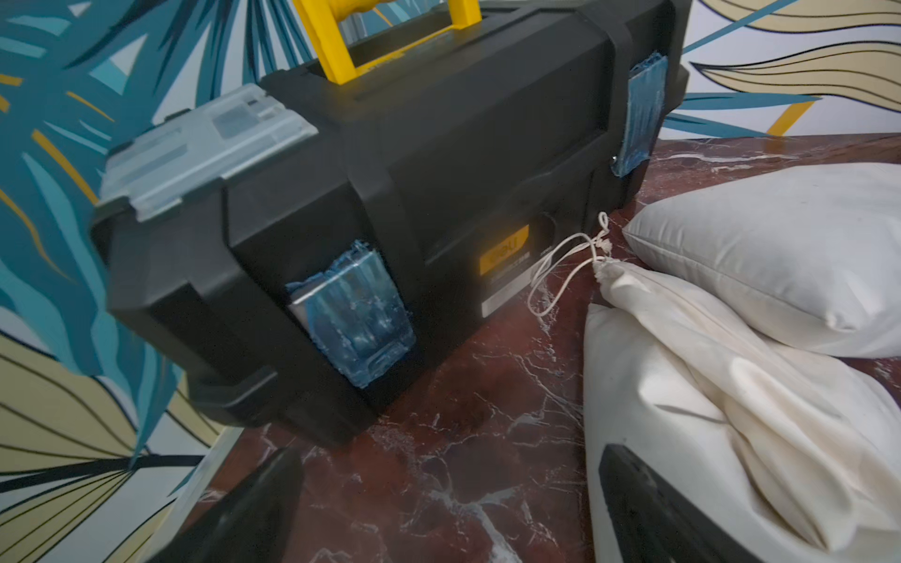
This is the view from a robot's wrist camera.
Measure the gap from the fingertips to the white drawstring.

Distance from the claw tips to the white drawstring is estimated at 22.2 cm.

